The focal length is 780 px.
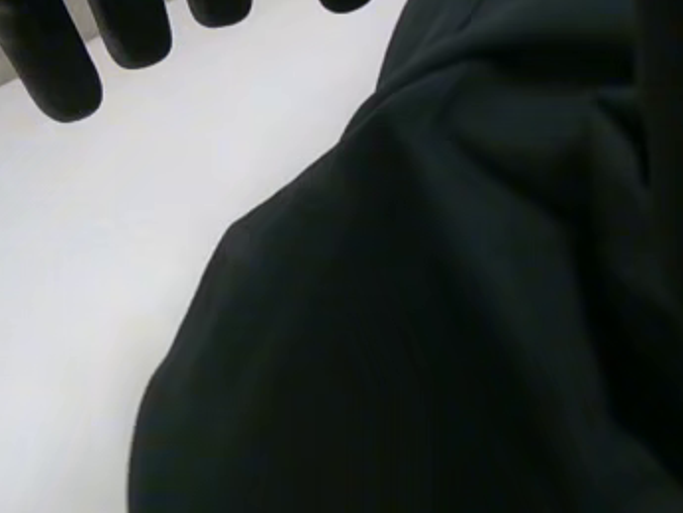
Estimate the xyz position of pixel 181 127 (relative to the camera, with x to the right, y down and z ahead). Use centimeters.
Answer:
(-10.1, -8.1, 48.9)

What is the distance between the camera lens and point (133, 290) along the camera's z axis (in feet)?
1.17

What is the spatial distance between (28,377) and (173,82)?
0.29 meters

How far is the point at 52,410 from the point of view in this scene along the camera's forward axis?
0.31 meters

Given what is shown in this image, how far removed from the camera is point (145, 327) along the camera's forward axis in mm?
328

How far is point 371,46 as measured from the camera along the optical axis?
487 mm

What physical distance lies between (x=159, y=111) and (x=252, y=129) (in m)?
0.11

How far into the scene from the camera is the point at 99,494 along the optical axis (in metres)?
0.26

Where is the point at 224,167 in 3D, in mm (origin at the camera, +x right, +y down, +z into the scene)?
(-63, -48, 421)

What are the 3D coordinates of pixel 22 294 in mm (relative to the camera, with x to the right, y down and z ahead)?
(-160, 19, 390)

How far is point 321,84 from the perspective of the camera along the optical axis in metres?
0.47

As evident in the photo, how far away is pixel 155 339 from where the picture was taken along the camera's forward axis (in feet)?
1.05

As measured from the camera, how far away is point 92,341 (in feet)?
1.10

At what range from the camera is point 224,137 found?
1.484 ft
